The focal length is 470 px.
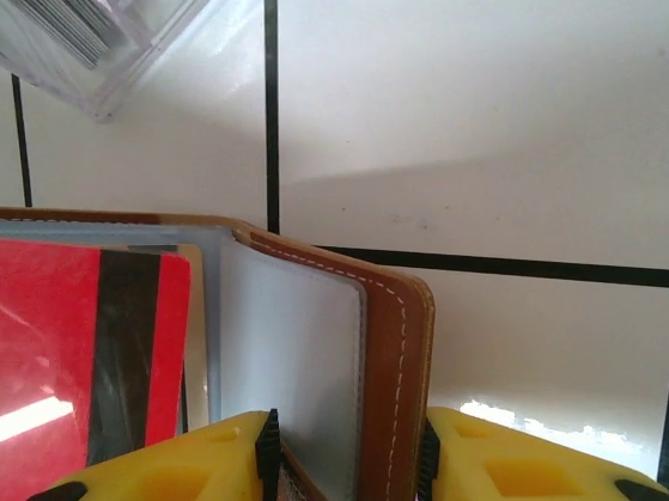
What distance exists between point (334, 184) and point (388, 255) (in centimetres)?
2.3

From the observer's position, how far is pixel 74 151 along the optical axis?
0.515 ft

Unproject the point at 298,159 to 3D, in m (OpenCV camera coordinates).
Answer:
(-0.010, -0.024, 0.127)

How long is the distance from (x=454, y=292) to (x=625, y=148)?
4.8 cm

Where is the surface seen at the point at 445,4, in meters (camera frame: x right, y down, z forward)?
(0.025, -0.056, 0.108)

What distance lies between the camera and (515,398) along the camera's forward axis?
4.52 inches

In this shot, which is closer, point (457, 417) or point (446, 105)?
point (457, 417)

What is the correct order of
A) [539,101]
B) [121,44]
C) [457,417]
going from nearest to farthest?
[457,417], [539,101], [121,44]

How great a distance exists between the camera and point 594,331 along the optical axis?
0.11 m

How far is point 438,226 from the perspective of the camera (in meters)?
0.12

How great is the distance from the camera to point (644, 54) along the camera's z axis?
0.313 feet

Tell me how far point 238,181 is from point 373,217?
0.04m

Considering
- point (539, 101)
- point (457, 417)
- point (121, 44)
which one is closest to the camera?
point (457, 417)

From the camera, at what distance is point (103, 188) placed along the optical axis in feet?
0.51

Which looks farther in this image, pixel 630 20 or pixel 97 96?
pixel 97 96

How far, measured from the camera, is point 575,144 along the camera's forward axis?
10.2 cm

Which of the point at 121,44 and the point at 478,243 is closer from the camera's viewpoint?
the point at 478,243

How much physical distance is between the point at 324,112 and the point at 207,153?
38mm

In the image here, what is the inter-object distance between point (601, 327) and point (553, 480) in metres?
0.05

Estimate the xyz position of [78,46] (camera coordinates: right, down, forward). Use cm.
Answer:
(-7.9, -6.3, 14.6)

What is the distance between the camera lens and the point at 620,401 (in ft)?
0.35

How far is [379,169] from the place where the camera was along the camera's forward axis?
119 mm

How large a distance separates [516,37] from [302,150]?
5.7 cm
